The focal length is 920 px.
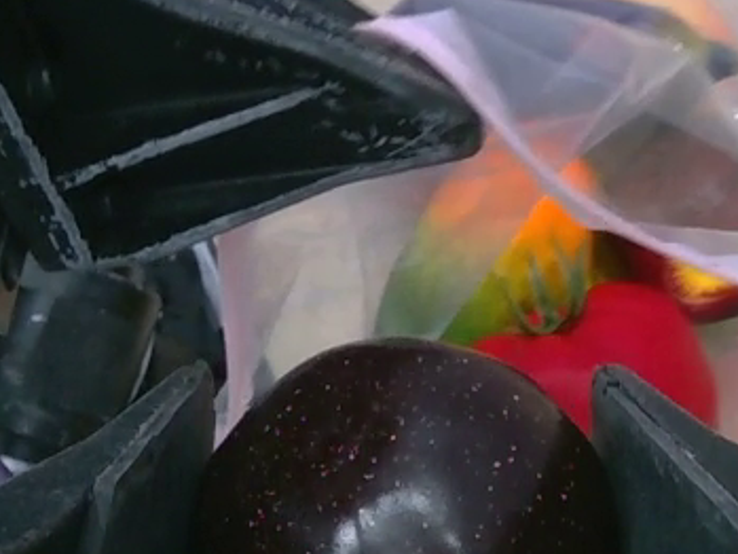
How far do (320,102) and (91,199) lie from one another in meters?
0.045

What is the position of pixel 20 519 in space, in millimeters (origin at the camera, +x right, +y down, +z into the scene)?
(-30, 21, 82)

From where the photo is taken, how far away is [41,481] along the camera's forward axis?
93 mm

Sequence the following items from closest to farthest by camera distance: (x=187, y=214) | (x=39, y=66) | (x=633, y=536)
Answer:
(x=633, y=536)
(x=39, y=66)
(x=187, y=214)

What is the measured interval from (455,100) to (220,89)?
0.143ft

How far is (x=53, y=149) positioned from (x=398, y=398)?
77mm

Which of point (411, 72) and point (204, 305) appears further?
point (204, 305)

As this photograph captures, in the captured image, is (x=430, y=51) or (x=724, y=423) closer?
(x=430, y=51)

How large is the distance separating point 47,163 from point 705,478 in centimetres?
11.6

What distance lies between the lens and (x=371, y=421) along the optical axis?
0.390ft

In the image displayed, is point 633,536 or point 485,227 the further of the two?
point 485,227

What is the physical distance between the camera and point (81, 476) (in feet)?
0.309

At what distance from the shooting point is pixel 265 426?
0.123 metres

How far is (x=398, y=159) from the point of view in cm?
17.7

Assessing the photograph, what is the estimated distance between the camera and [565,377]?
27.1cm

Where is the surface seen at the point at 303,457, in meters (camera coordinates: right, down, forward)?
(-0.008, 0.022, 0.117)

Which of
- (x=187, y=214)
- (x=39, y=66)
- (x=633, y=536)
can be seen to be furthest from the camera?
(x=187, y=214)

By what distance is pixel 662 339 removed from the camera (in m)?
0.291

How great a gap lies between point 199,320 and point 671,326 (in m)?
0.259

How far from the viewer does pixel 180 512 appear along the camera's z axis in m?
0.110

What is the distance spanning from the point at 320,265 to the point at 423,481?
1.201ft

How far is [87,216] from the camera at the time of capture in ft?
0.558

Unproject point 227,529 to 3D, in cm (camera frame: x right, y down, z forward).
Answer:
(-1.7, 3.1, 11.6)
